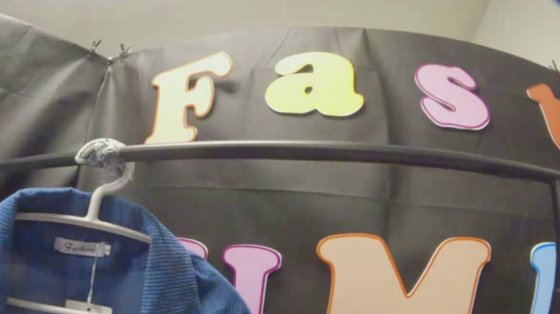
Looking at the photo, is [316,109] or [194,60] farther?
[194,60]

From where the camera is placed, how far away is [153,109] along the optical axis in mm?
863

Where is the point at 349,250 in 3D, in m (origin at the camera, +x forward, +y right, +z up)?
(0.505, 0.127, -0.175)

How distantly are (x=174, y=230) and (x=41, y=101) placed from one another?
613 millimetres

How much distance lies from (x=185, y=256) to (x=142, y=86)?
881mm

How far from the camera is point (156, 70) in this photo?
991 millimetres

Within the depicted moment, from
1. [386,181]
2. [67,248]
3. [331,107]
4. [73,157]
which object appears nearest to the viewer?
[67,248]

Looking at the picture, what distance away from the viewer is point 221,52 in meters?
0.96

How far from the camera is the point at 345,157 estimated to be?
24.6 cm

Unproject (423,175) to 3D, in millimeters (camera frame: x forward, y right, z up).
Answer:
(603, 305, -25)

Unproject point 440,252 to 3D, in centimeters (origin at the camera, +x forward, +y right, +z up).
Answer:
(49.5, 31.1, -17.1)

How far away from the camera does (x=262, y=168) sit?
2.162 feet

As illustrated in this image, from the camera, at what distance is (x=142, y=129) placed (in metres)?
0.82

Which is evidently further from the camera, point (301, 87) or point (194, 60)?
point (194, 60)

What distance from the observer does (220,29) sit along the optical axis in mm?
1127

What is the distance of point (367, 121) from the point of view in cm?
70.4

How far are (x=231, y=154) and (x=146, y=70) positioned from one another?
94.3 cm

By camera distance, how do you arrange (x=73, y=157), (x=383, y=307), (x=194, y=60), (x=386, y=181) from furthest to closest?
(x=194, y=60)
(x=386, y=181)
(x=383, y=307)
(x=73, y=157)

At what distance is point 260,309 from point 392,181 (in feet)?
1.28

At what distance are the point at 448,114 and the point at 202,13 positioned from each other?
3.126 ft

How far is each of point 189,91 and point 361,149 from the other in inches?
28.77

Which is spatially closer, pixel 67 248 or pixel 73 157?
pixel 67 248

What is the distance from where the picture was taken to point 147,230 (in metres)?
0.24
